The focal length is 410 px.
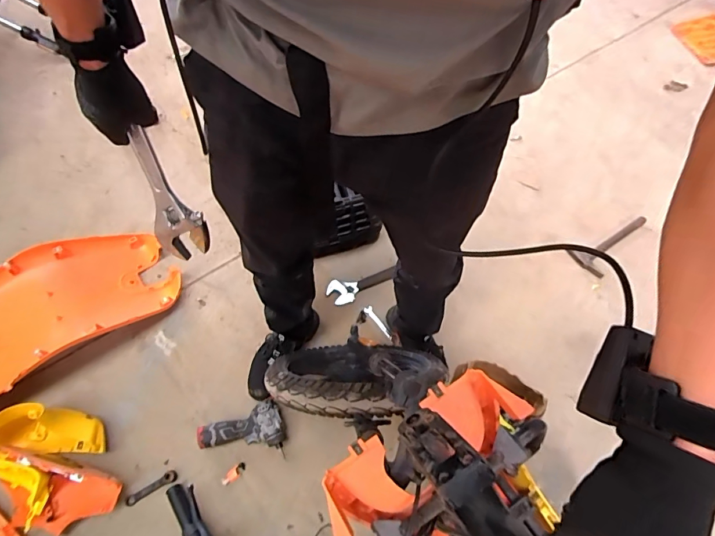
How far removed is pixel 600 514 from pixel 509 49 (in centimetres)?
31.9

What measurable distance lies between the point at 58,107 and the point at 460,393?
1633 mm

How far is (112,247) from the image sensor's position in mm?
1140

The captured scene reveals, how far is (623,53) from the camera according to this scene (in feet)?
6.03

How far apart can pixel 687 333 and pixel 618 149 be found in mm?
1494

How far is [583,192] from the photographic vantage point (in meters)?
1.39

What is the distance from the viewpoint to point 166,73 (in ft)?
4.70

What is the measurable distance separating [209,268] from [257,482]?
58.7cm

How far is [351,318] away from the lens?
1.15 m

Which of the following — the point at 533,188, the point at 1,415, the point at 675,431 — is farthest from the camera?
the point at 533,188

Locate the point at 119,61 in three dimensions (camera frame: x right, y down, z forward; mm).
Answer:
(-272, -235, 439)

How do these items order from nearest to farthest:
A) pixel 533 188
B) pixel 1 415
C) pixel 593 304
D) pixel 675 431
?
pixel 675 431, pixel 1 415, pixel 593 304, pixel 533 188

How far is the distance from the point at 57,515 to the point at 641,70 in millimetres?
2428

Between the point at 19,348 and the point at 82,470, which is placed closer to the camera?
the point at 82,470

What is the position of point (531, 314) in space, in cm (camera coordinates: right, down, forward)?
(48.2, 13.2, 120.7)

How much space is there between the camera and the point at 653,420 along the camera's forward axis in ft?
0.83

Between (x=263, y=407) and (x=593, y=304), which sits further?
(x=593, y=304)

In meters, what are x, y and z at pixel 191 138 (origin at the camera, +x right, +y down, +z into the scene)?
(-0.574, -0.445, 1.347)

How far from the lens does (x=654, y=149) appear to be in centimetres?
147.0

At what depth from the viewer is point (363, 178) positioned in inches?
18.75

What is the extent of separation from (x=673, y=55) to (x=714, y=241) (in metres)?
2.02

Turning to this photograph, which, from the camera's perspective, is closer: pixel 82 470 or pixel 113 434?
pixel 82 470

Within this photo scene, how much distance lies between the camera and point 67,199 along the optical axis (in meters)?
1.24
